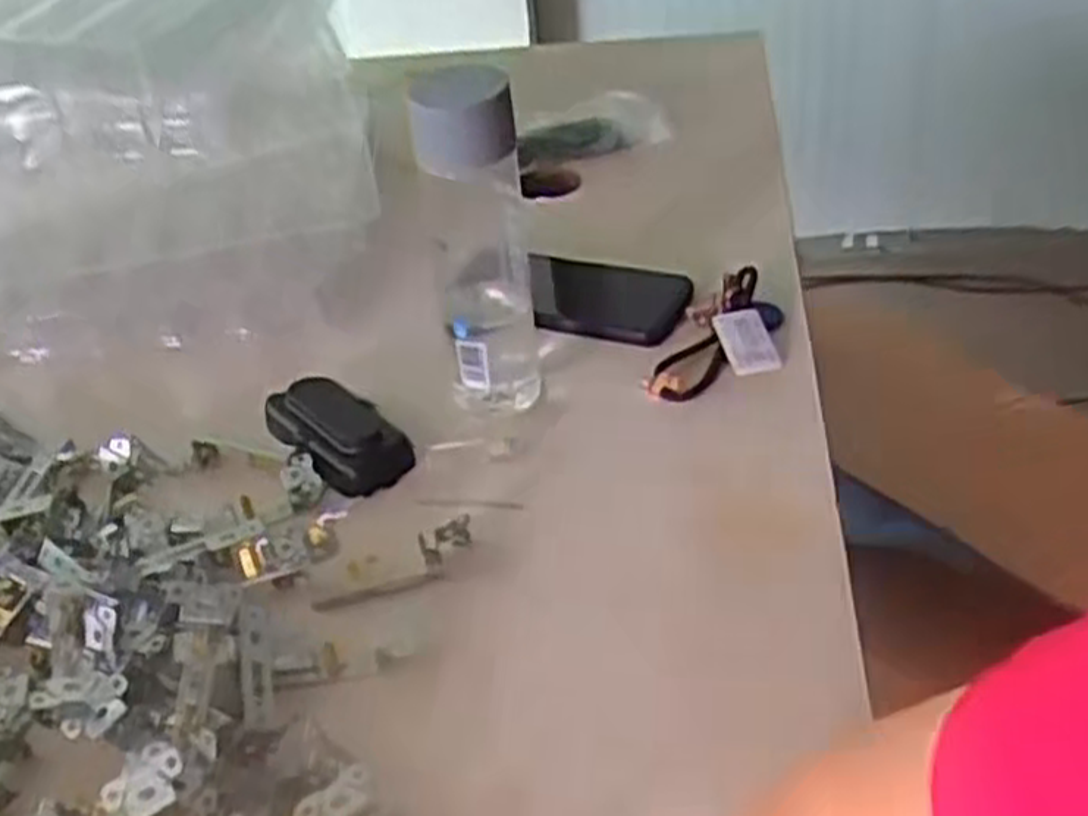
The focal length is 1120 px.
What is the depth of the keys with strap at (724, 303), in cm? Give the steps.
Endpoints: (651, 396), (764, 301)
True size ≈ 9.3 cm
Size in the image = √((764 - 651)² + (396 - 301)²) = 148 px
Distance = focal length × true size / size in the image = 1120 × 9.3 / 148 = 70.4 cm
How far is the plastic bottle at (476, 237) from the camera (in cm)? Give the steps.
Endpoints: (453, 66), (498, 413)
True size ≈ 19.7 cm
Size in the image = √((498 - 453)² + (413 - 66)²) = 350 px
Distance = focal length × true size / size in the image = 1120 × 19.7 / 350 = 63.0 cm
